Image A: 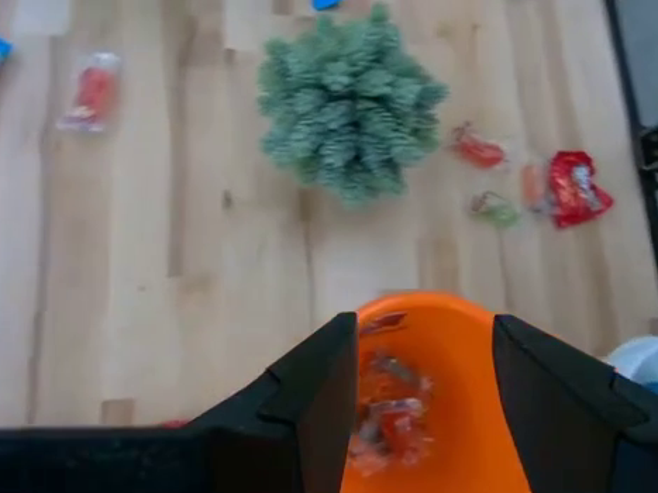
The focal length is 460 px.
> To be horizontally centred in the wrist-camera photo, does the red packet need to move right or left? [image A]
Left
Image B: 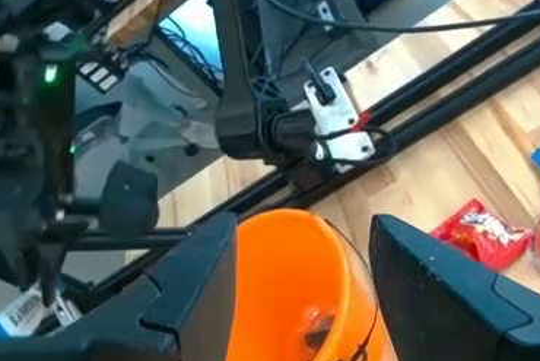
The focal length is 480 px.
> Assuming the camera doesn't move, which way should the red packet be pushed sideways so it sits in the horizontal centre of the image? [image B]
Left
